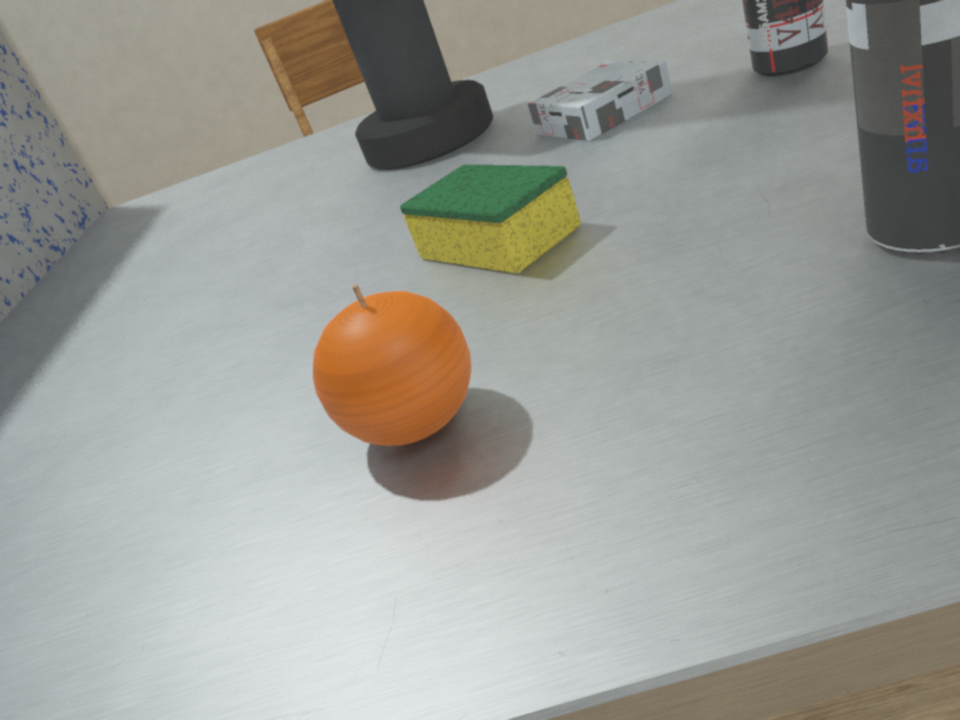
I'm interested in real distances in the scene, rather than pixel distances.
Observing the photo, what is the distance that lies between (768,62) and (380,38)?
1.005 feet

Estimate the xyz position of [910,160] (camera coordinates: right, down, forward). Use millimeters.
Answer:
(171, -79, 322)

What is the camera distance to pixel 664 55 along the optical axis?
73.6 cm

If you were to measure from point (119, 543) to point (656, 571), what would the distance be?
0.799 ft

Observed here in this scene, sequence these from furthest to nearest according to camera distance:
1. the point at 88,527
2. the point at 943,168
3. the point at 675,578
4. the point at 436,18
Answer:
the point at 436,18, the point at 88,527, the point at 943,168, the point at 675,578

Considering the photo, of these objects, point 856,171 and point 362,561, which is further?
point 856,171

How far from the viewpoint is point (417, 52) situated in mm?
680

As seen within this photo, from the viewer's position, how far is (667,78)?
628 mm

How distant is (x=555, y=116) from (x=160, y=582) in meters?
0.448

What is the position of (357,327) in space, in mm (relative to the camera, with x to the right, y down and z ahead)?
(-49, -13, 324)

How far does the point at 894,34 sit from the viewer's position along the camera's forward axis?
0.299m

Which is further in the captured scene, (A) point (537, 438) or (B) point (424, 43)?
(B) point (424, 43)

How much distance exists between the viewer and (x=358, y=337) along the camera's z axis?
32.1 cm

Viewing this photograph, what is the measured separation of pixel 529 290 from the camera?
17.23 inches

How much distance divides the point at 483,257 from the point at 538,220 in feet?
0.126

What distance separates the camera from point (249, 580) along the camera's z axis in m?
0.312

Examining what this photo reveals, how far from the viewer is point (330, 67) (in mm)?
2149
